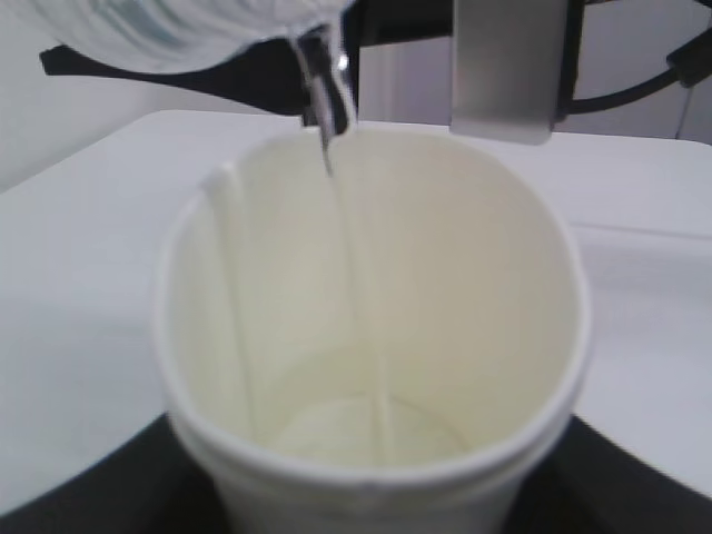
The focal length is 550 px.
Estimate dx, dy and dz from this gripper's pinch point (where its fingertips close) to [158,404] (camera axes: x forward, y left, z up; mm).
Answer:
(132, 93, -36)

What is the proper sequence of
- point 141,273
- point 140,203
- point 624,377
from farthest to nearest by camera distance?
point 140,203 → point 141,273 → point 624,377

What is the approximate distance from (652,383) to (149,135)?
0.489m

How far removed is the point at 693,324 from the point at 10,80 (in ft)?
1.668

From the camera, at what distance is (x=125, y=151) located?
1.698ft

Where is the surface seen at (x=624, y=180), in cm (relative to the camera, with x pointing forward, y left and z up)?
(43.0, -20.9, 5.3)

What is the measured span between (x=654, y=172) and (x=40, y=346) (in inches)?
17.46

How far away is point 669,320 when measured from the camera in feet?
0.949

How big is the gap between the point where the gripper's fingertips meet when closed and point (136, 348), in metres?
0.201

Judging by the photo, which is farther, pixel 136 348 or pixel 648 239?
pixel 648 239

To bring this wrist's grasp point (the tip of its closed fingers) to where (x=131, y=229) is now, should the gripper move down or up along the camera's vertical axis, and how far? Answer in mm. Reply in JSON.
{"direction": "up", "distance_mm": 49}

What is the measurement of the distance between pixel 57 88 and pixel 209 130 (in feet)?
0.449

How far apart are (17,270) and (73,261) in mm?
33

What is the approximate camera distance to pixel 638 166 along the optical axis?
1.485 feet

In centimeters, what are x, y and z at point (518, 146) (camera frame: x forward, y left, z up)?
(49.9, -14.8, 9.3)

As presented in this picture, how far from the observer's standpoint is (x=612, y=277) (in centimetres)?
32.3

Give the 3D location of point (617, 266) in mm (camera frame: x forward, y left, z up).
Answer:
(333, -158, -11)

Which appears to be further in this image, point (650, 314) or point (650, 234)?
point (650, 234)

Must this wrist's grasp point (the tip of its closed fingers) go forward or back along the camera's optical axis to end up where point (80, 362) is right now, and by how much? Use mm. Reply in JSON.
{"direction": "forward", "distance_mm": 156}

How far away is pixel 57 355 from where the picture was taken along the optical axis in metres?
0.281

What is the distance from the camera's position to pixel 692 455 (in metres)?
0.219

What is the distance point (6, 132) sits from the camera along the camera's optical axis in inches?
17.61

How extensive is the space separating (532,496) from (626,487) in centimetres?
1.4

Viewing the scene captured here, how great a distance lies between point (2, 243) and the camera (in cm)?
37.8

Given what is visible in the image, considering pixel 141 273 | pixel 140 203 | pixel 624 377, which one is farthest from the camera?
pixel 140 203

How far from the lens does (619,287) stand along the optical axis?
315 millimetres
